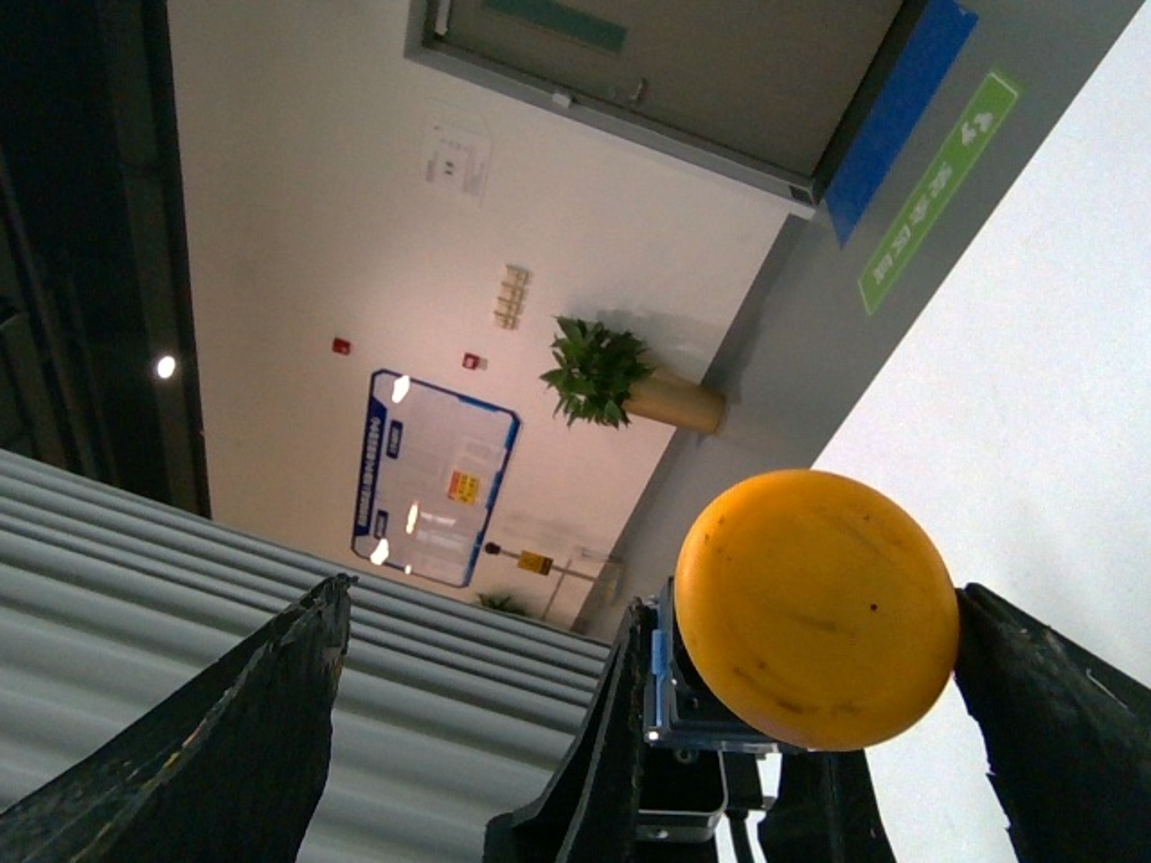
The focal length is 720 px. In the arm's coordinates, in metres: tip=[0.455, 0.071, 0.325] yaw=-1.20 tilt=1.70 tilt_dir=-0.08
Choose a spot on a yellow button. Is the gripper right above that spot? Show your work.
Yellow button: at (820, 610)
Spot straight below the gripper: (669, 612)
Gap right in the image: about 0.009 m
Gap up in the image: about -0.011 m
Image right, in the arm's axes = (cos(yaw), sin(yaw)) = (cos(-1.20), sin(-1.20)) = (0.362, -0.932)
Image up, in the arm's axes = (-sin(yaw), cos(yaw)) = (0.932, 0.362)
Move = gap right * image right + gap up * image up = 0.009 * (0.362, -0.932) + (-0.011) * (0.932, 0.362) = (-0.007, -0.012) m
Goal = tip + move = (0.455, 0.071) + (-0.007, -0.012) = (0.448, 0.059) m
Length of the move = sqrt((-0.007)^2 + (-0.012)^2) = 0.014 m
Lined up (within 0.02 m)? 0.014 < 0.02, so yes
